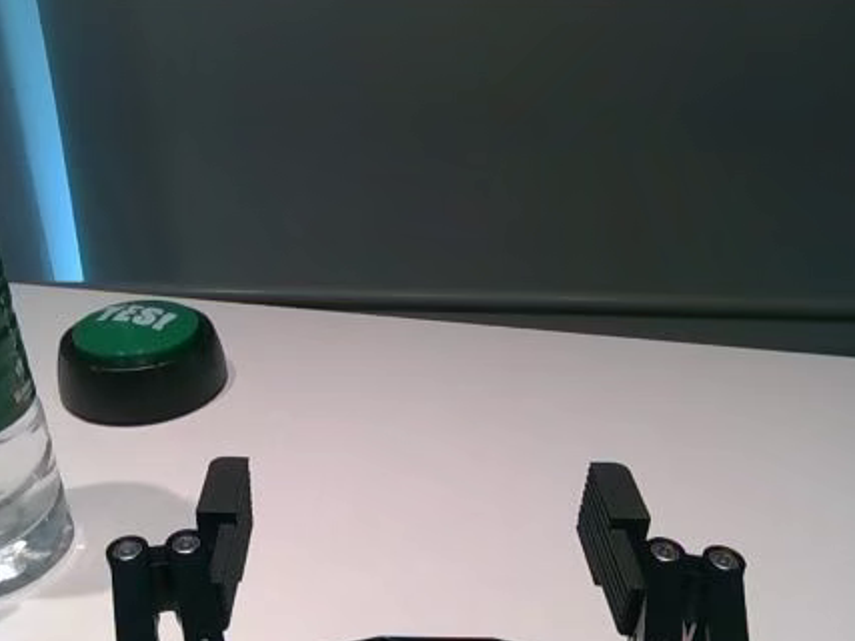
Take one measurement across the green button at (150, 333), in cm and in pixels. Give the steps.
Actual span ~ 6.0 cm
Edges: (73, 333), (197, 333)
Span in the image = 197 - 73 = 124 px
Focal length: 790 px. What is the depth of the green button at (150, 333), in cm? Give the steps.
Depth = focal length * actual span / span in the image = 790 * 6.0 / 124 = 38.2 cm
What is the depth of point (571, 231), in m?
0.71
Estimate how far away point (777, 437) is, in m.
0.36
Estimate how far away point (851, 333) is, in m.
0.74
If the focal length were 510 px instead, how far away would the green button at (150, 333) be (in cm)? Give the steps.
Depth = focal length * actual span / span in the image = 510 * 6.0 / 124 = 24.7 cm
